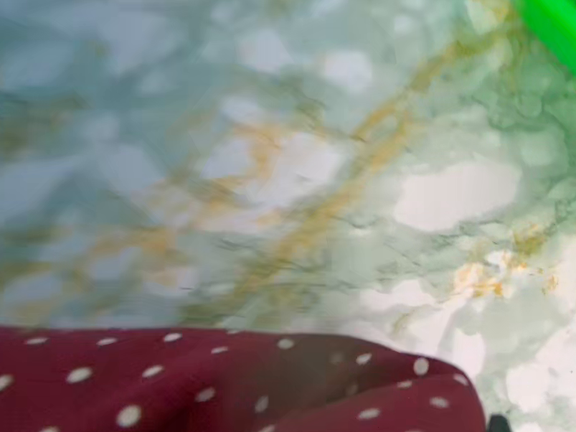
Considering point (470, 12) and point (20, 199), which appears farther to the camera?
point (20, 199)

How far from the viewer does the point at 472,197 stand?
0.966ft

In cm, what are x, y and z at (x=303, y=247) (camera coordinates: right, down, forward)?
(1.3, 1.7, 31.5)

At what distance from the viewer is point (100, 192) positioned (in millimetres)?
349

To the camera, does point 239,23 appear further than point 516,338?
Yes

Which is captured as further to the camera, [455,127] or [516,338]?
[455,127]

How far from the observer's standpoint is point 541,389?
0.27 m

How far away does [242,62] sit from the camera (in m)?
0.34

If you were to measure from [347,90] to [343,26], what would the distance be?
0.04m

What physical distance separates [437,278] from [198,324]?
14.3 centimetres

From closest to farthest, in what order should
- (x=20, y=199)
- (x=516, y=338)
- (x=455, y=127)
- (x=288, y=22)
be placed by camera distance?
(x=516, y=338) < (x=455, y=127) < (x=288, y=22) < (x=20, y=199)

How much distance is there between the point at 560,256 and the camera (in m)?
0.28

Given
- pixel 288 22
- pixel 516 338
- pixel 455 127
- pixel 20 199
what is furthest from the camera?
pixel 20 199

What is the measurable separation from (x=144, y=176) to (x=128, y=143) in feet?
0.07

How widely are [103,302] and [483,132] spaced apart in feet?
0.81

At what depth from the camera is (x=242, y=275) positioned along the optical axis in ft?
1.06

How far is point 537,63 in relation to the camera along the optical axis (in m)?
0.29

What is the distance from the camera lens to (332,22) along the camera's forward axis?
0.33 metres

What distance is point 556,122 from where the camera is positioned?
287 millimetres

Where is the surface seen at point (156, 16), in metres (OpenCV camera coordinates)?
(-0.079, -0.123, 0.353)

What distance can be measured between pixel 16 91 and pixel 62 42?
3.8 cm

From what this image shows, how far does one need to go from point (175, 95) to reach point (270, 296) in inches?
5.32

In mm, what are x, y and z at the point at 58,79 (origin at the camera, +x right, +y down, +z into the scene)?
(-133, -83, 365)
